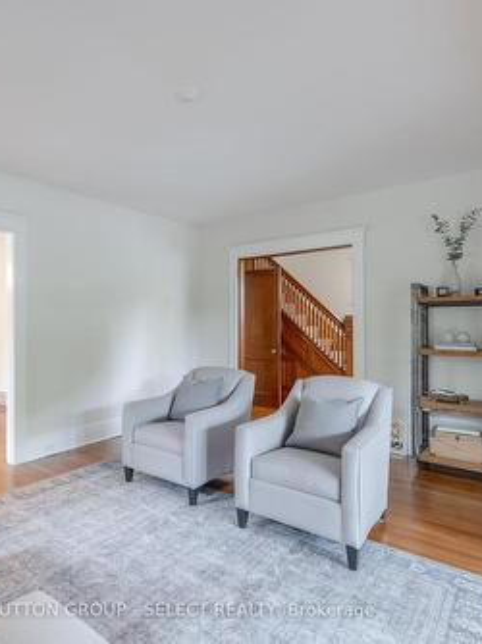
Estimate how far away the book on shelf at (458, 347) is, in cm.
341.2
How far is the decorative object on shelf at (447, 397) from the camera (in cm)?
343.5
